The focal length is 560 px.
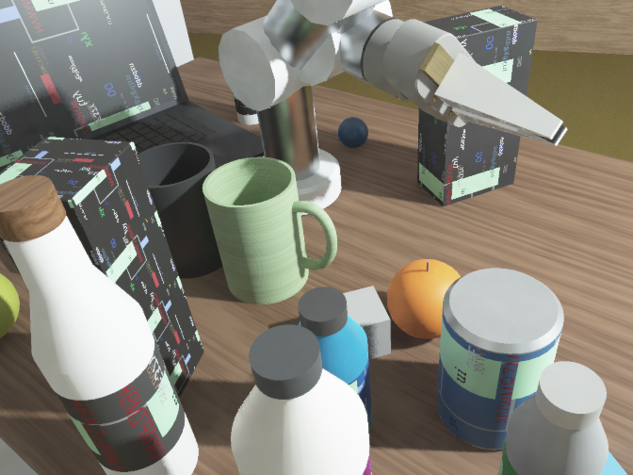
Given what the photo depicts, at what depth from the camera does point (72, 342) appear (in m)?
0.293

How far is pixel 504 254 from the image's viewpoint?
541 mm

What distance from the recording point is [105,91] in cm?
79.4

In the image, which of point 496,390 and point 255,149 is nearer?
point 496,390

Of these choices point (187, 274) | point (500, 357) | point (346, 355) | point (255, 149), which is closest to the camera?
point (500, 357)

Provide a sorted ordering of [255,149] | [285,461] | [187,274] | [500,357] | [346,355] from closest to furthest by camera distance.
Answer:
[285,461], [500,357], [346,355], [187,274], [255,149]

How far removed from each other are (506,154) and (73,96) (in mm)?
568

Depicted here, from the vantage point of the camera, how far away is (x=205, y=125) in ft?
2.607

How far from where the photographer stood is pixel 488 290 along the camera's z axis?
35.3 centimetres

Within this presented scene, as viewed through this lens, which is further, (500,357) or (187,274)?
(187,274)

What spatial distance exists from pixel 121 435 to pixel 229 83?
35.9cm

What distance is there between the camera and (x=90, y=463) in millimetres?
412

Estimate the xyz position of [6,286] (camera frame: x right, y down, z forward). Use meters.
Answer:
(-0.271, 0.042, 0.505)

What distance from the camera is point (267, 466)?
0.807 feet

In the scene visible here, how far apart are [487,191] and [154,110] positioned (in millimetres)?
504

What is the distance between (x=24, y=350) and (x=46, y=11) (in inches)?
17.85

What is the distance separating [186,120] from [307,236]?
328mm

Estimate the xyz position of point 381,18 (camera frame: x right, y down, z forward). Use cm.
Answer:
(5.6, -18.9, 47.9)

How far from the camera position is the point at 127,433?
0.336m

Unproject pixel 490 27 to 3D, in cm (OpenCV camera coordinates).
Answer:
(16.3, -19.6, 51.3)

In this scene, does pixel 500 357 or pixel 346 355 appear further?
pixel 346 355

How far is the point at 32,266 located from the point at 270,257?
0.774ft

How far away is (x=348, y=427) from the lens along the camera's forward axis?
0.830 feet
